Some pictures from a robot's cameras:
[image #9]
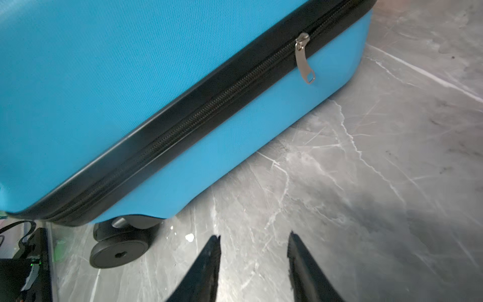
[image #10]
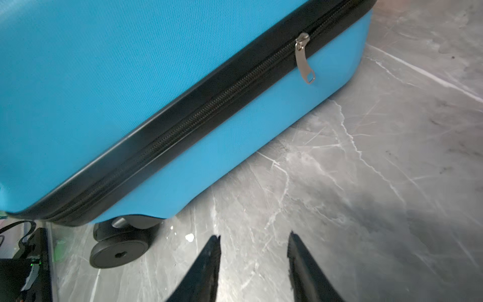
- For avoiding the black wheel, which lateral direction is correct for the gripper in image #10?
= right
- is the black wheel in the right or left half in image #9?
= left
